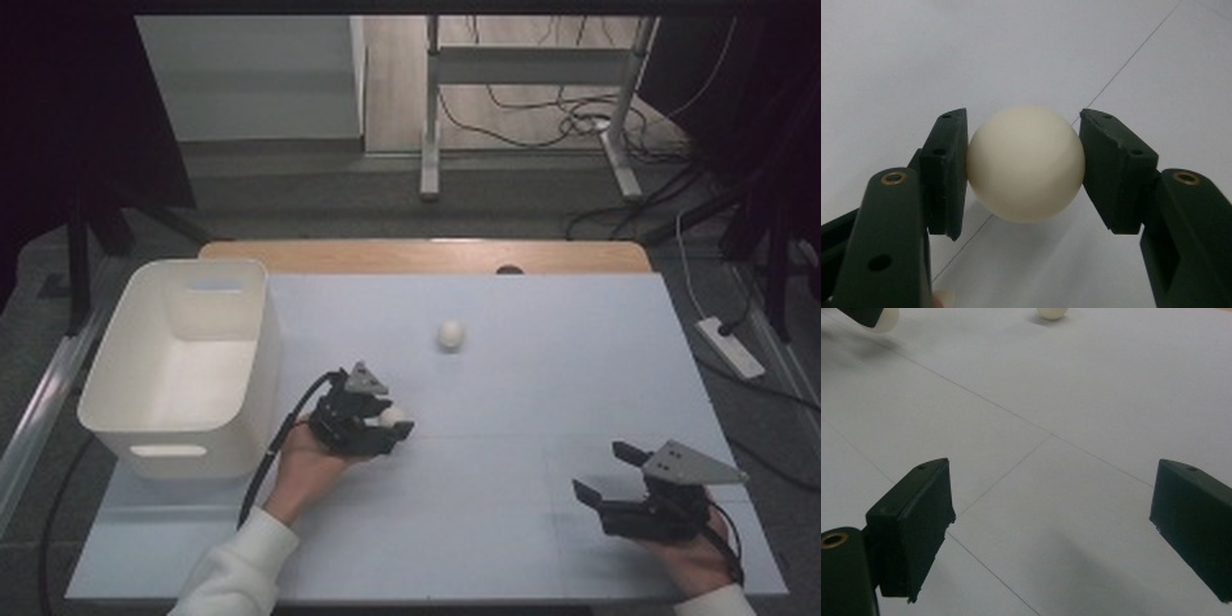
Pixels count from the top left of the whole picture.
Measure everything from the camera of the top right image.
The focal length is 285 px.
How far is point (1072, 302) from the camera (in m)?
0.117
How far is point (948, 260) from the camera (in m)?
0.118
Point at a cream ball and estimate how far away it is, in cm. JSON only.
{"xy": [1025, 162], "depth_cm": 8.5}
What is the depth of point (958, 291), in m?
0.114
